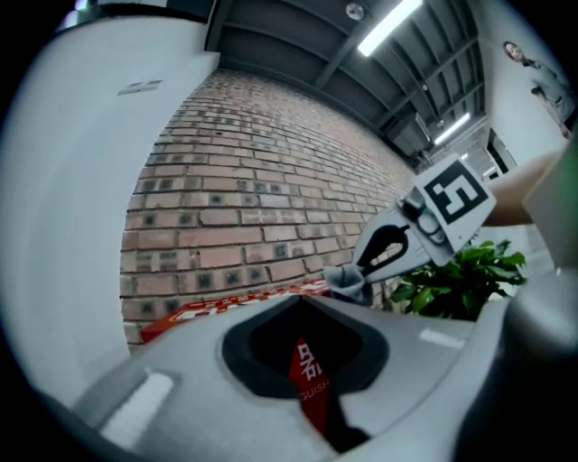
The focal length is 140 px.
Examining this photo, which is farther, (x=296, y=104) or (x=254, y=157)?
(x=296, y=104)

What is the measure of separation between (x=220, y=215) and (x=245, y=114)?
66.1cm

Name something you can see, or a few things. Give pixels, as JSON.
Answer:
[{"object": "leafy green plant", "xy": [461, 281]}]

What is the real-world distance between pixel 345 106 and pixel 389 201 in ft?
6.04

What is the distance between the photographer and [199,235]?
1.081ft

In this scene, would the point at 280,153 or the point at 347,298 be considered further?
the point at 280,153

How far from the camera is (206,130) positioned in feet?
1.51

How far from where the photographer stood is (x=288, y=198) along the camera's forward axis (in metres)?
0.51

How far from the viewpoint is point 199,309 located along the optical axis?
201 mm

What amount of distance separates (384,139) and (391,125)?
1.049 feet

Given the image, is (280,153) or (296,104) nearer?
(280,153)

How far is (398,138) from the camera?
201.6 centimetres

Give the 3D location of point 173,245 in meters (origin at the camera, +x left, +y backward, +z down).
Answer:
(0.319, -0.288, 0.044)

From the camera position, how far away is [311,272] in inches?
17.30

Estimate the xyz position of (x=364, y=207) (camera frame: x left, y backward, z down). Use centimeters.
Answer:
(-40.6, -74.3, -12.4)

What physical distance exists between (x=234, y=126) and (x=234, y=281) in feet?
2.25

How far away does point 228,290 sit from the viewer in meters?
0.32

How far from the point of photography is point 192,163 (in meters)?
0.39
